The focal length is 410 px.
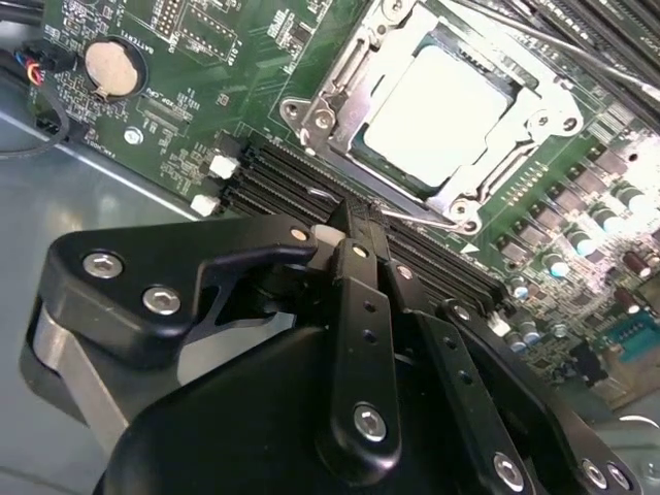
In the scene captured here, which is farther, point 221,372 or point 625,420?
point 625,420

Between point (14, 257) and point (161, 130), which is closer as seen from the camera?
point (161, 130)

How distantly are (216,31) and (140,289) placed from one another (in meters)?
0.118

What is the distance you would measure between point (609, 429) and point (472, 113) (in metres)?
0.157

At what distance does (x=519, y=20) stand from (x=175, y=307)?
0.146 meters

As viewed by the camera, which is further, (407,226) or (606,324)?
(606,324)

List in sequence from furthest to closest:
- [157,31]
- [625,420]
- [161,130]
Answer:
[625,420]
[161,130]
[157,31]

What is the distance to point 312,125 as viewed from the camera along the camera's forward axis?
0.162 meters

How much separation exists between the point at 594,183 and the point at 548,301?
0.224 feet

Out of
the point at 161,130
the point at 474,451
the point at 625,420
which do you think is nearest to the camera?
the point at 474,451

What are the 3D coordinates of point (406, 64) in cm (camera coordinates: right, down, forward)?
(2.8, -6.5, 14.5)

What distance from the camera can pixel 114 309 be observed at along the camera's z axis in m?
0.064

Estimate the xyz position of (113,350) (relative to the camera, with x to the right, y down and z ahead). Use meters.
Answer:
(-0.035, 0.017, 0.067)

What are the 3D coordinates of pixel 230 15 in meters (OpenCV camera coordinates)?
(-0.035, -0.083, 0.147)

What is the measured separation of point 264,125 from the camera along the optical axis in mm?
167

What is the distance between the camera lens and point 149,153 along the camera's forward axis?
0.178m

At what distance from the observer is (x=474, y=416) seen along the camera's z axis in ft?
0.239

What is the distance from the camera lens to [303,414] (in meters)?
0.067

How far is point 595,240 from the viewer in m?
0.185

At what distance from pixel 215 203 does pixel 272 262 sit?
0.080 meters

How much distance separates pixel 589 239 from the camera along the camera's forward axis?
0.578 ft

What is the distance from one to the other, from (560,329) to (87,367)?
0.720 ft

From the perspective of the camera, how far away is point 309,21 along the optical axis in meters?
0.146
